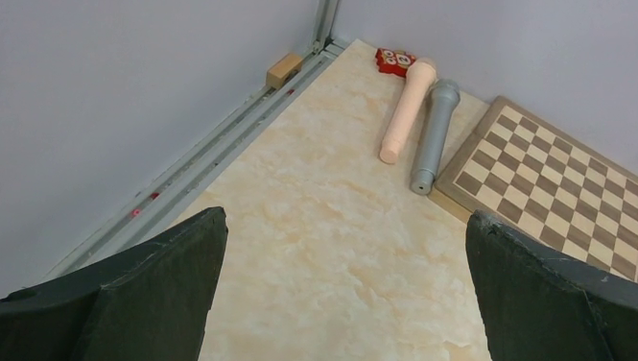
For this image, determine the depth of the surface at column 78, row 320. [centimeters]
Maybe 7.1 cm.
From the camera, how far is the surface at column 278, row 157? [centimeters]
Depth: 52.9 cm.
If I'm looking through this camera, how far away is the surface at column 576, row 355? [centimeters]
Around 7.7 cm.
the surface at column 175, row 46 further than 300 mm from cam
Yes.
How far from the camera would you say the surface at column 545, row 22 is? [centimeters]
Somewhere near 59.4 cm.
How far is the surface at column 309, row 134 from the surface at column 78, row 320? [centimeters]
That's roughly 50.3 cm.
